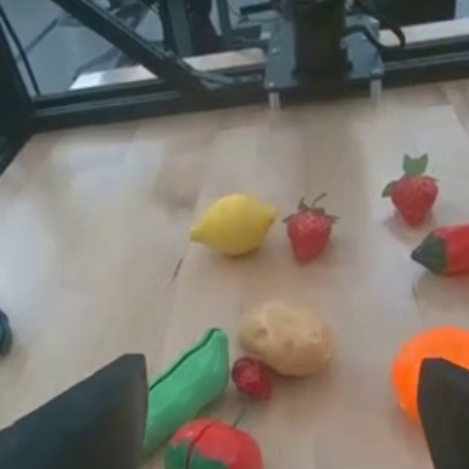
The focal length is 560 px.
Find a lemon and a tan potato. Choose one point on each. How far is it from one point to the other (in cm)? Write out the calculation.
Lemon: at (232, 222), depth ≈ 40.0 cm
Tan potato: at (282, 336), depth ≈ 30.4 cm
Offset in the image plane ≈ 8.0 cm
Depth offset = 40.0 − 30.4 = 9.6 cm
Distance = √(offset in the image plane² + depth offset²) = √(8.0² + 9.6²) = 12.5 cm
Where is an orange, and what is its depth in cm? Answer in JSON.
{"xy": [449, 345], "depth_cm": 27.3}
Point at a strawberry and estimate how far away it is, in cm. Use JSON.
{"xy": [414, 187], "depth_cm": 40.5}
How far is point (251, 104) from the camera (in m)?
0.631
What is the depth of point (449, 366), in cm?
10.1
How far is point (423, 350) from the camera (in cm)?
27.7
